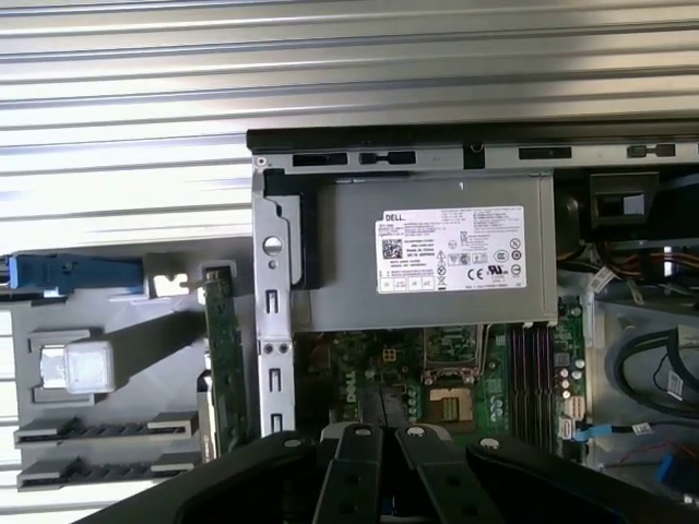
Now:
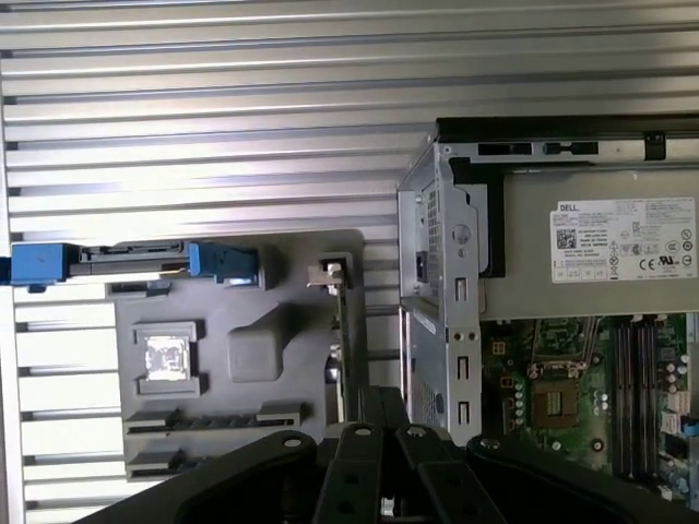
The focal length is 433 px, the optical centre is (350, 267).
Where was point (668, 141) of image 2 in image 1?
[487, 150]
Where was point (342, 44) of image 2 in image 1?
[237, 51]
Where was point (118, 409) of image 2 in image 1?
[15, 418]
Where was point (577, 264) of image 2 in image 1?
[403, 275]
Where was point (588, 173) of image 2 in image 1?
[414, 182]
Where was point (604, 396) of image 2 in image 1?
[500, 402]
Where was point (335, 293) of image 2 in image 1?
[204, 302]
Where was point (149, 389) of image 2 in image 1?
[44, 397]
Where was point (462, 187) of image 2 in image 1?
[273, 198]
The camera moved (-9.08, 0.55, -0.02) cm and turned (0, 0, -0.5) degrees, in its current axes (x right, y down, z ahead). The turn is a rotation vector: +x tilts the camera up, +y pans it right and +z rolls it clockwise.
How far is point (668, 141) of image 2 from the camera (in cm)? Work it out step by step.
Match in image 1: (487, 150)
Lens distortion: small
With the camera's turn undone = (487, 150) rotated by (0, 0, 0.5) degrees = (488, 151)
Disparity in x = 488 − 668 = -180 px
Pixels from centre = 488 − 350 = 138 px
Depth = (focal length × move right − pixels from centre × move ahead) ÷ disparity = (433 × (-9.08) − 138 × (-0.02)) ÷ (-180) = (-3931.64 − (-2.76)) ÷ (-180) = -3928.88 ÷ (-180) = 21.8 cm
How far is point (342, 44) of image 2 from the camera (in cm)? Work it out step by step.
Match in image 1: (237, 51)
Lens distortion: small
With the camera's turn undone = (237, 51) rotated by (0, 0, 0.5) degrees = (239, 50)
Disparity in x = 239 − 342 = -103 px
Pixels from centre = 239 − 350 = -111 px
Depth = (focal length × move right − pixels from centre × move ahead) ÷ disparity = (433 × (-9.08) − (-111) × (-0.02)) ÷ (-103) = (-3931.64 − 2.22) ÷ (-103) = -3933.86 ÷ (-103) = 38.2 cm
